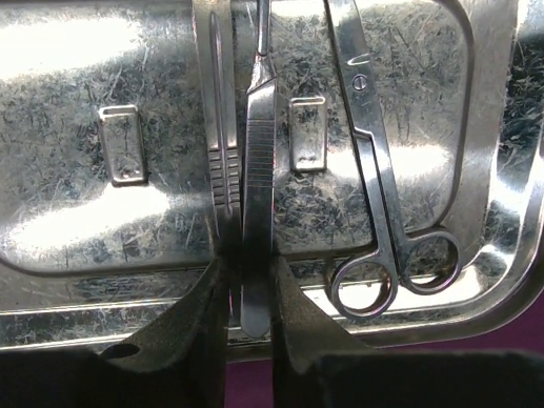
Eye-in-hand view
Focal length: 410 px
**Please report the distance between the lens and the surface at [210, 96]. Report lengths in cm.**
Around 12.6 cm.

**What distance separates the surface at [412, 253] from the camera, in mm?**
Maybe 154 mm.

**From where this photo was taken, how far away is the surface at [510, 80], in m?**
0.135 m, roughly.

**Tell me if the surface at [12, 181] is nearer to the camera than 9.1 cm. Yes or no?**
no

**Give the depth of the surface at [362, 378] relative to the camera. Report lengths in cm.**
Somewhere near 3.3 cm.

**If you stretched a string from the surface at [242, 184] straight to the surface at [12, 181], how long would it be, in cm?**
7.4 cm or so.

